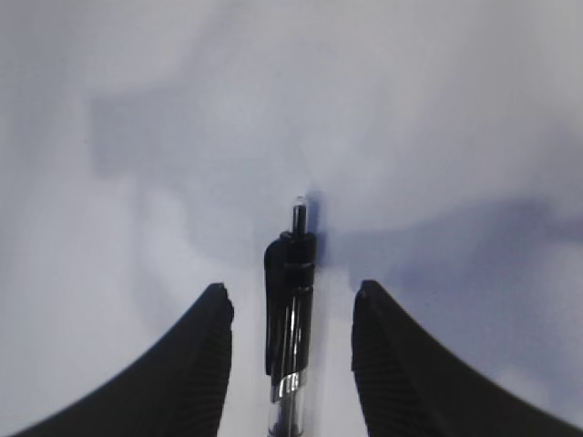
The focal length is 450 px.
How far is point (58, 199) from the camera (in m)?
0.16
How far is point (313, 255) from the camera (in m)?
0.13
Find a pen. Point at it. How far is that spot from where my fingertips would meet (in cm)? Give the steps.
Where the fingertips would meet: at (289, 294), depth ≈ 12.1 cm
Pen: at (290, 257), depth ≈ 13.2 cm
Ahead = object depth - fingertip depth = 13.2 - 12.1 = 1.1 cm
Right of the fingertips ≈ 0.0 cm
Down from the fingertips ≈ -0.9 cm
Total distance = √(ahead² + right² + down²) = √(1.1² + 0.0² + (-0.9)²) = 1.4 cm
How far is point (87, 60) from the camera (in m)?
0.15
